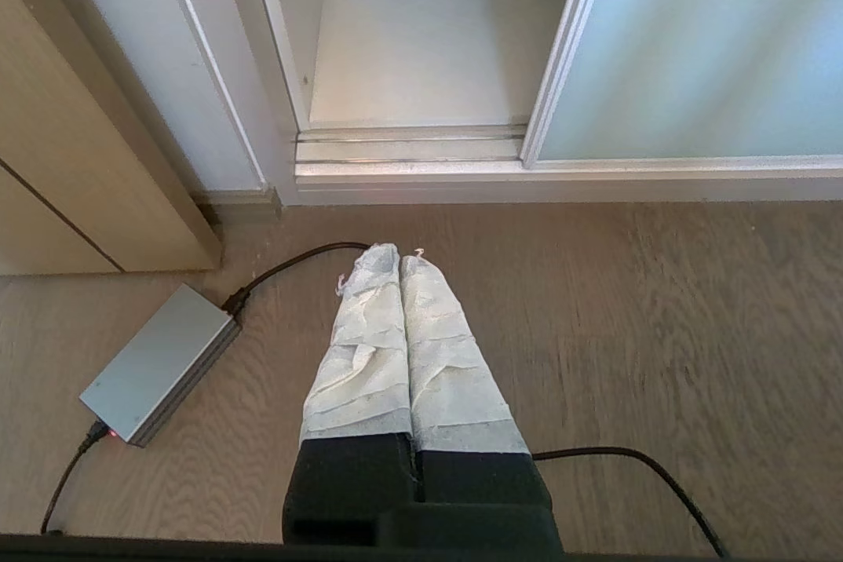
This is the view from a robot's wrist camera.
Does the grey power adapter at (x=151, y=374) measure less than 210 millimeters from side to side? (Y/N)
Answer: Y
